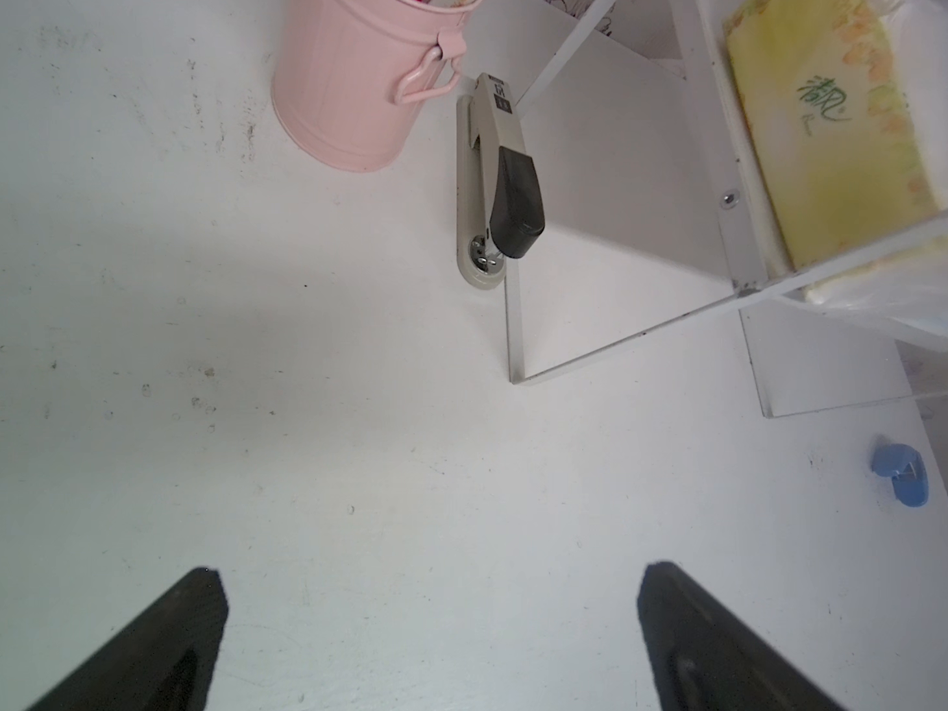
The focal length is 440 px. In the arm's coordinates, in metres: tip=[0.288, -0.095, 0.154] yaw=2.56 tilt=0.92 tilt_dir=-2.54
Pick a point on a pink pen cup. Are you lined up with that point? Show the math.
Pink pen cup: at (353, 82)
Going straight down, the gripper lands at: (309, 544)
Gap right in the image ≈ -0.010 m (measured parallel to the ground, though from here the point appears right of the landing spot)
Gap up in the image ≈ 0.210 m
Image right, in the arm's axes = (cos(yaw), sin(yaw)) = (cos(2.56), sin(2.56)) = (-0.836, 0.549)
Image up, in the arm's axes = (-sin(yaw), cos(yaw)) = (-0.549, -0.836)
Move = gap right · image right + gap up · image up = -0.010 · (-0.836, 0.549) + 0.210 · (-0.549, -0.836) = (-0.107, -0.181) m
Target = tip + move = (0.288, -0.095) + (-0.107, -0.181) = (0.181, -0.276) m
Length of the move = √((-0.107)² + (-0.181)²) = 0.210 m
Lined up (within 0.02 m)? 0.210 ≥ 0.02, so no
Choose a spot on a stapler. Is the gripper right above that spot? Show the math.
Stapler: at (498, 176)
Going straight down, the gripper lands at: (309, 544)
Gap right in the image ≈ 0.089 m
Gap up in the image ≈ 0.202 m
Image right, in the arm's axes = (cos(yaw), sin(yaw)) = (cos(2.56), sin(2.56)) = (-0.836, 0.549)
Image up, in the arm's axes = (-sin(yaw), cos(yaw)) = (-0.549, -0.836)
Move = gap right · image right + gap up · image up = 0.089 · (-0.836, 0.549) + 0.202 · (-0.549, -0.836) = (-0.185, -0.120) m
Target = tip + move = (0.288, -0.095) + (-0.185, -0.120) = (0.103, -0.215) m
Length of the move = √((-0.185)² + (-0.120)²) = 0.221 m
Lined up (within 0.02 m)? 0.221 ≥ 0.02, so no
